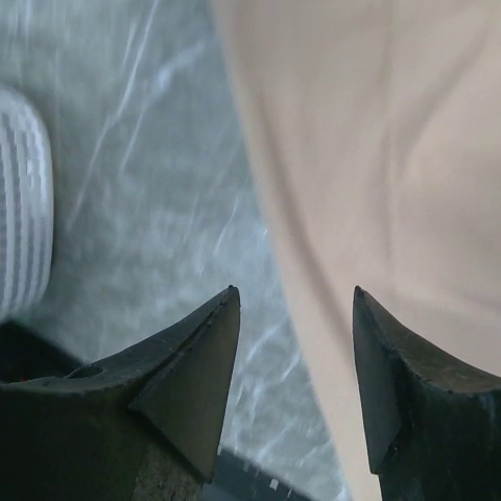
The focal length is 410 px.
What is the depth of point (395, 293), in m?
0.249
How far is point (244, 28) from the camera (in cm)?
25.8
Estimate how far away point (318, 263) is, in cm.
26.5
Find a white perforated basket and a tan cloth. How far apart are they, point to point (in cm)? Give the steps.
White perforated basket: pixel (9, 164), depth ≈ 30.2 cm
Tan cloth: pixel (438, 171), depth ≈ 22.7 cm
Difference in the image plane ≈ 29.5 cm
Depth difference = 30.2 - 22.7 = 7.5 cm
Distance = sqrt(difference in the image plane^2 + depth difference^2) = sqrt(29.5^2 + 7.5^2) = 30.4 cm
